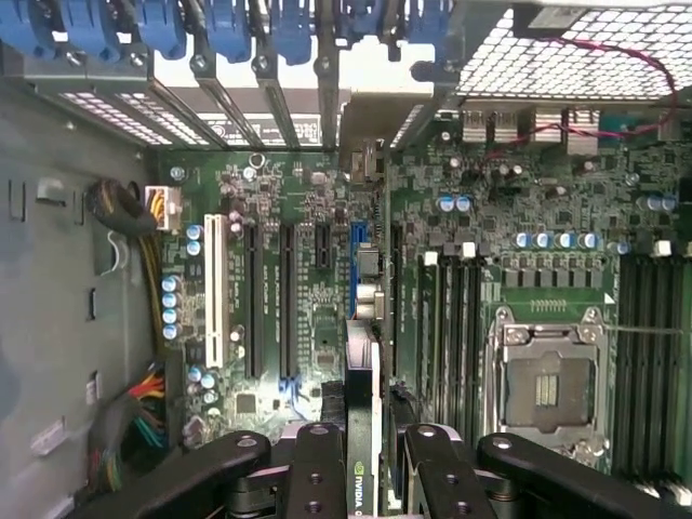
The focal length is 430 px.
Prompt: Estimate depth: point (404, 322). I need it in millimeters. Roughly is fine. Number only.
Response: 253

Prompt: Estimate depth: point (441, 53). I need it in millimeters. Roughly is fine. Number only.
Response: 131

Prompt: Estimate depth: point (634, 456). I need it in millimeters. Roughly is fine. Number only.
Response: 259

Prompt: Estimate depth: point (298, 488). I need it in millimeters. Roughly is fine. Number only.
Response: 80

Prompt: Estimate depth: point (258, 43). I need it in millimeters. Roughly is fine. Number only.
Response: 134

